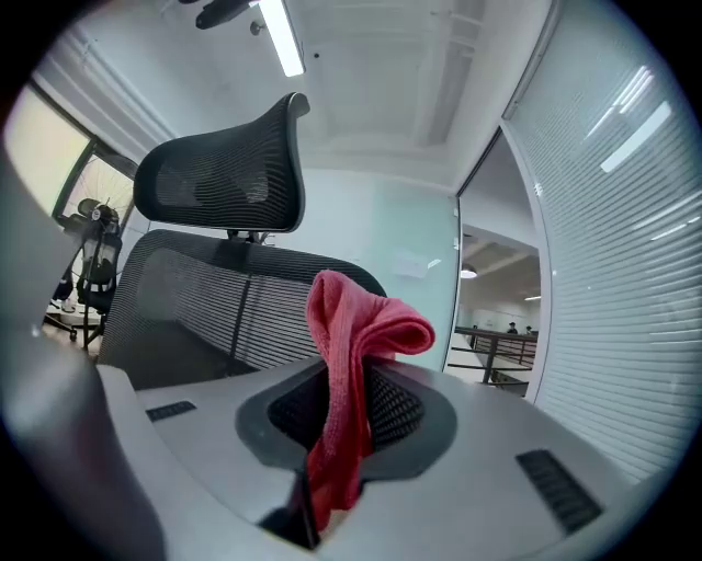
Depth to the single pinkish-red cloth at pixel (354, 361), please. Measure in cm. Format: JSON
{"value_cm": 8.4}

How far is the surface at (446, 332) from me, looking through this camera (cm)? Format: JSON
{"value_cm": 128.1}

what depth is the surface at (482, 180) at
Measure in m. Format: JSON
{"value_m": 1.216}

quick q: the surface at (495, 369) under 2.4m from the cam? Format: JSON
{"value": true}

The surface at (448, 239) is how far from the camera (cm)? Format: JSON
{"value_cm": 145.3}

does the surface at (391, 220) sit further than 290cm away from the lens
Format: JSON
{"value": false}

